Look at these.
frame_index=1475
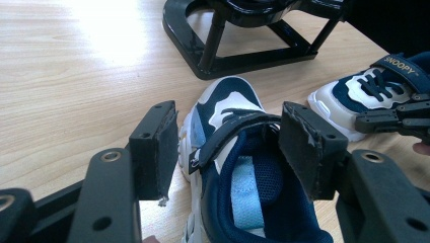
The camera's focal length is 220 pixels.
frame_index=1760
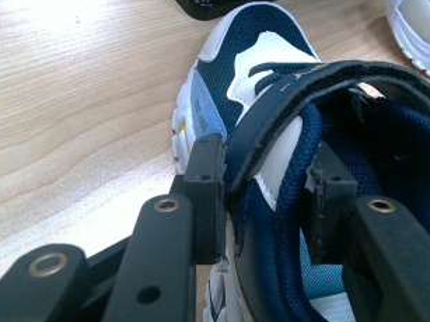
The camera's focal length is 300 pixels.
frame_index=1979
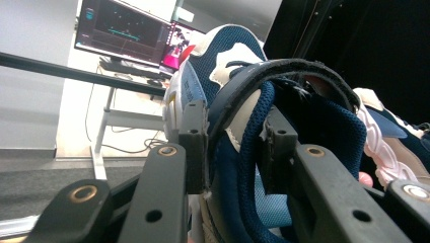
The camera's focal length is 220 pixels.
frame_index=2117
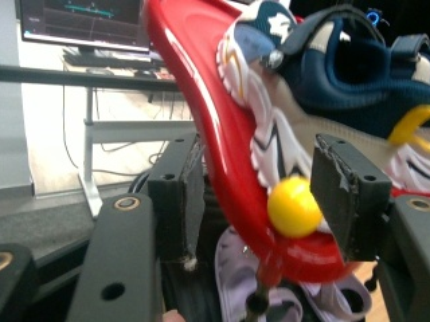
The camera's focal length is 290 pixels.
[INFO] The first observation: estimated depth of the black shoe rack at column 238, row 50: 37.2 cm
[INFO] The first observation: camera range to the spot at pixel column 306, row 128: 8.5 cm
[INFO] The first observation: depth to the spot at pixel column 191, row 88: 28.5 cm
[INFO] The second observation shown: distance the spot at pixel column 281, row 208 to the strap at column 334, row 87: 3.8 cm
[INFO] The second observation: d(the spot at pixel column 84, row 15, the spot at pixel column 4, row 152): 10.7 cm
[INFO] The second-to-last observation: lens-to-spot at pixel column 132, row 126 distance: 182.5 cm
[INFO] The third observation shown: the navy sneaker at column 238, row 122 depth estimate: 9.1 cm
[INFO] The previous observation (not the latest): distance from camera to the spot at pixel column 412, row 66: 121.4 cm
